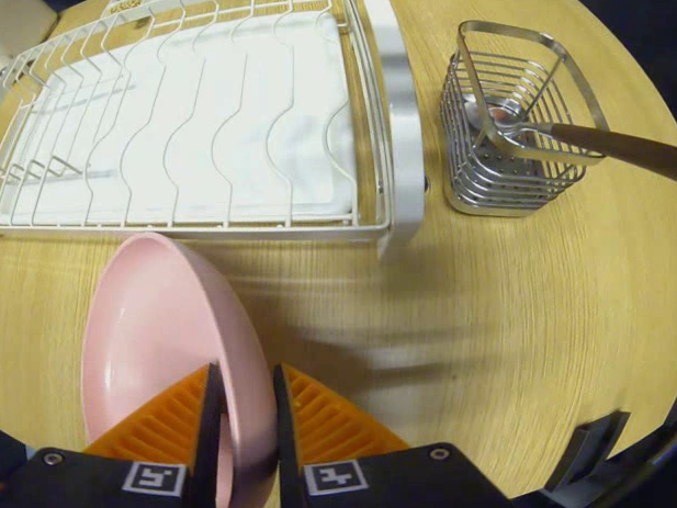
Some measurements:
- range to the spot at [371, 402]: 216 millimeters.
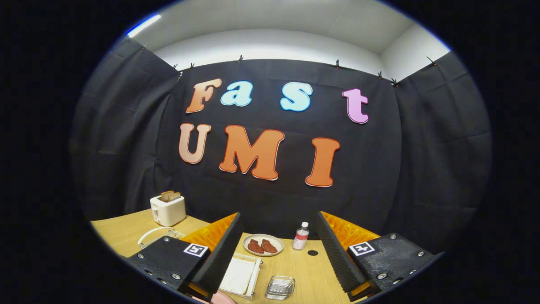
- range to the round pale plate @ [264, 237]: 640 millimeters.
